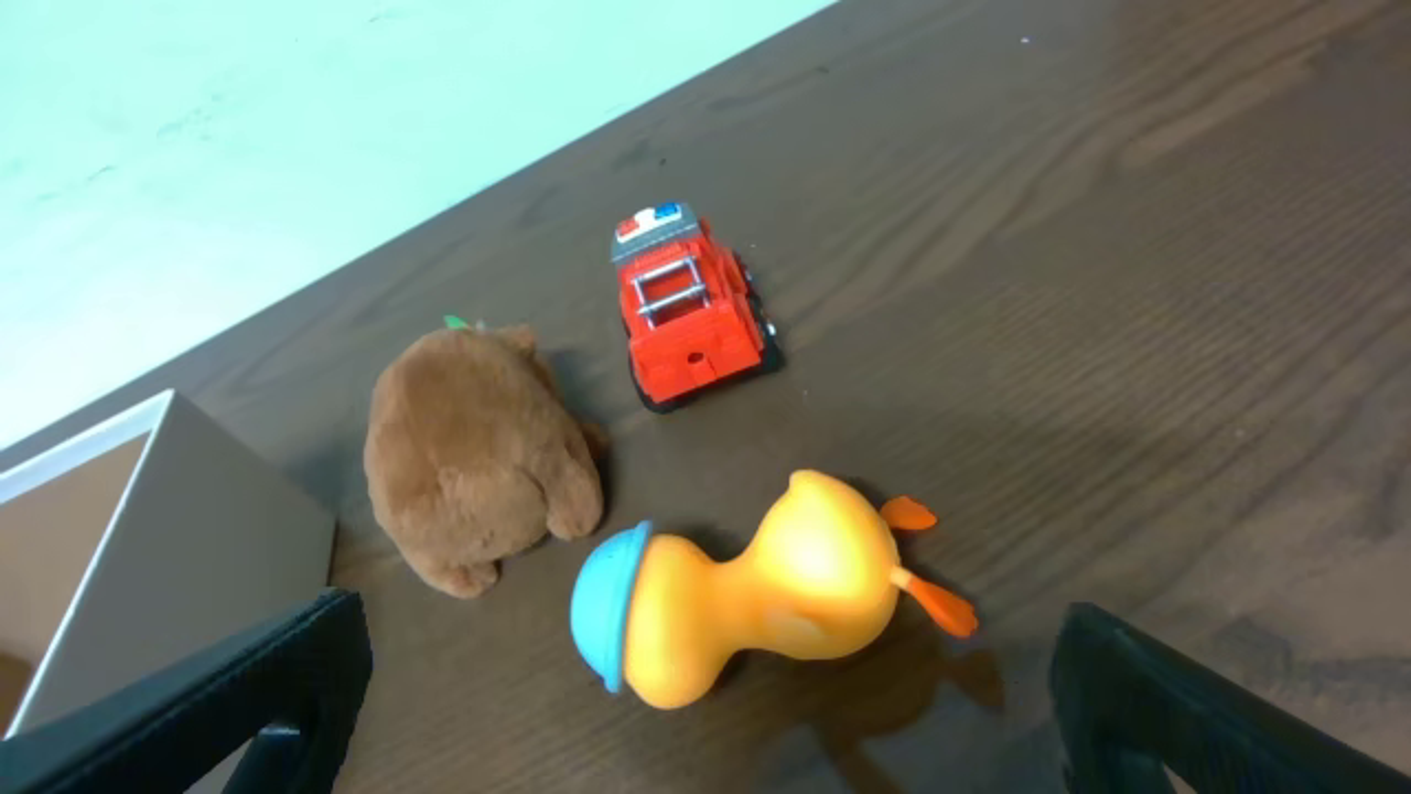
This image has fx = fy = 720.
If the brown plush toy @ (477, 455) drifted to the right in the image, would it gain clearance from the red toy fire truck @ (693, 316)? -> No.
For the brown plush toy @ (477, 455) to have a larger x coordinate than the red toy fire truck @ (693, 316), which way must the x-axis increase across the image: right or left? -> Left.
